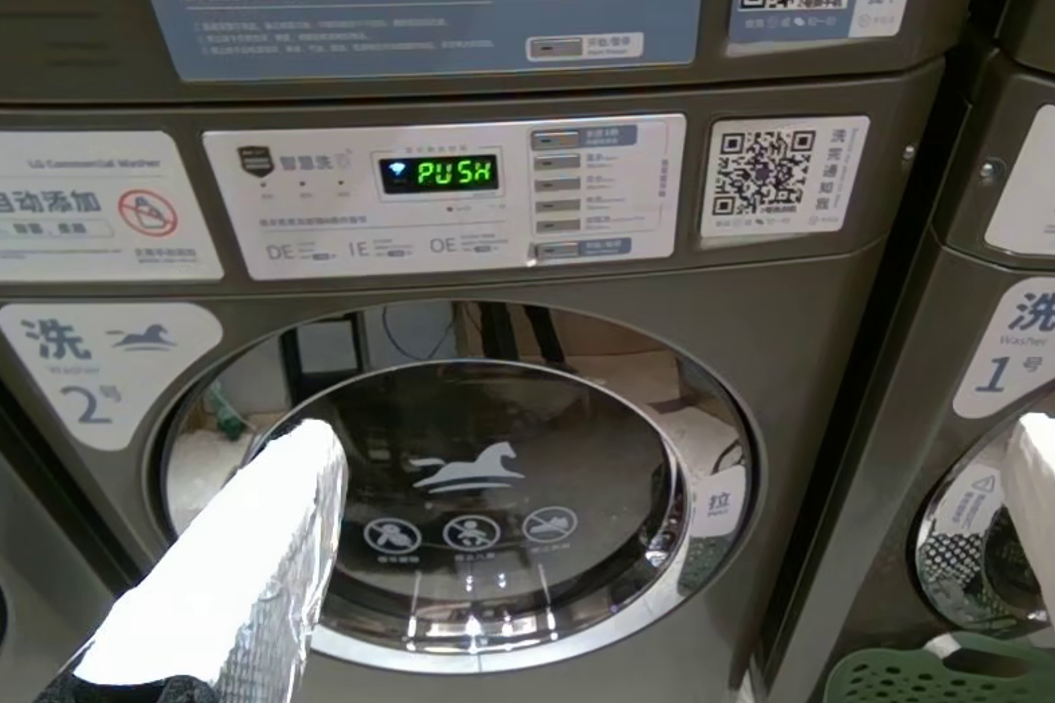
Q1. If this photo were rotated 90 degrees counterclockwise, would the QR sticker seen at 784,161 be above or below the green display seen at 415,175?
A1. above

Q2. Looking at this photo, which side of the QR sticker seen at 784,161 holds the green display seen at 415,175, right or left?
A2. left

